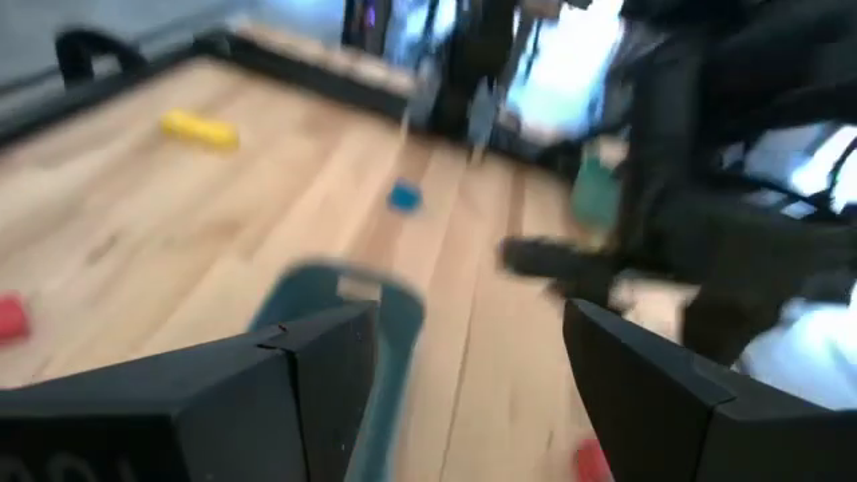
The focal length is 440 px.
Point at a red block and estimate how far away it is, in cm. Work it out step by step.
Pixel: (14, 315)
Endpoints: (14, 295), (14, 338)
Apparent size = 338 - 295 = 43 px
Actual size ≈ 2.9 cm
Depth = focal length × actual size / apparent size = 440 × 2.9 / 43 = 29.7 cm
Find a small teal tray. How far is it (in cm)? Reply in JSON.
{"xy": [304, 293], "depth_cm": 31.7}
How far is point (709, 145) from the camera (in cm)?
21.8
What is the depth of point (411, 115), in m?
0.607
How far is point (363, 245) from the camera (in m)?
0.424
